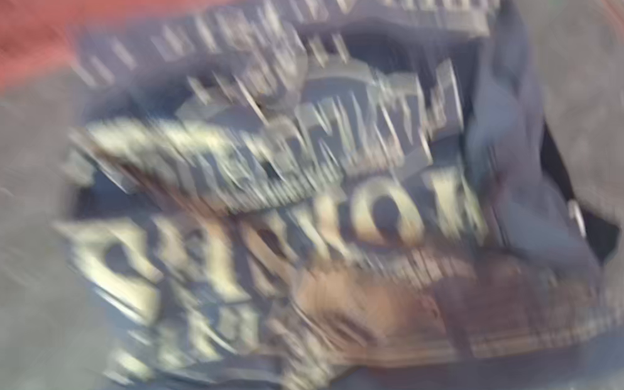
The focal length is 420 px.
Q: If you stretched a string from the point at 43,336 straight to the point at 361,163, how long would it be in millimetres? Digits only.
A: 218
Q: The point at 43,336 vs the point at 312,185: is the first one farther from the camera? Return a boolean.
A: True
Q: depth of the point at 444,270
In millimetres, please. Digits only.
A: 191
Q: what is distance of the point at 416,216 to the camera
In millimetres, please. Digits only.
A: 210
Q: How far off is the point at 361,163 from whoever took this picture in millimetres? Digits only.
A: 226
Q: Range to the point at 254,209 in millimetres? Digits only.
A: 233
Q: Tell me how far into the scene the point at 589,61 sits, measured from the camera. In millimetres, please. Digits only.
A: 258
